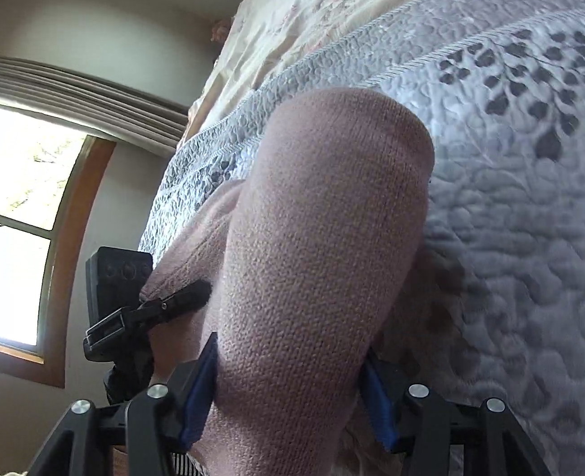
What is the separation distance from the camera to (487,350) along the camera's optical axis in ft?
0.414

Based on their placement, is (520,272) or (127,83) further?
(127,83)

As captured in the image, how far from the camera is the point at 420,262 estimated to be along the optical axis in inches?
7.40

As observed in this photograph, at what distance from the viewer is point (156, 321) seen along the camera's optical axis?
0.628 feet

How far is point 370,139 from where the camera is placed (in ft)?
0.379

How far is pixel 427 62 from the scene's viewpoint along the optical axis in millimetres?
250

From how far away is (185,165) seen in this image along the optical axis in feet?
2.624

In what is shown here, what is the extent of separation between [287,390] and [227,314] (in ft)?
0.124

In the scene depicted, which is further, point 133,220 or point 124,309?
point 133,220

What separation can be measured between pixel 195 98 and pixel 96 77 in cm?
65.2

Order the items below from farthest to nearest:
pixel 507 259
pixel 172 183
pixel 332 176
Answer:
pixel 172 183 > pixel 507 259 > pixel 332 176

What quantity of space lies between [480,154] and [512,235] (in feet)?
0.241

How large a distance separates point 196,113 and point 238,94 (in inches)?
10.39

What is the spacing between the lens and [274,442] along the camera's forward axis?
0.269ft

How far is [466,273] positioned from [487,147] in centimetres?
10.4

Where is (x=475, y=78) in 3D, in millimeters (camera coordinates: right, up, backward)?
(176, 161, -192)

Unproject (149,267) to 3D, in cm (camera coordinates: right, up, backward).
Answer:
(-16.8, -3.1, -29.2)

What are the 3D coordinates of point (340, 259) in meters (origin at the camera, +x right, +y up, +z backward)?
(0.018, -0.008, -0.101)

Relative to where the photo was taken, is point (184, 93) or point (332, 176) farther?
point (184, 93)

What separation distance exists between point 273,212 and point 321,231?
0.022 metres

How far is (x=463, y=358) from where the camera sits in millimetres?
137

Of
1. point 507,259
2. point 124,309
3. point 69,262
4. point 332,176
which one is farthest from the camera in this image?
point 69,262

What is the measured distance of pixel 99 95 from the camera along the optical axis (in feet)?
3.568
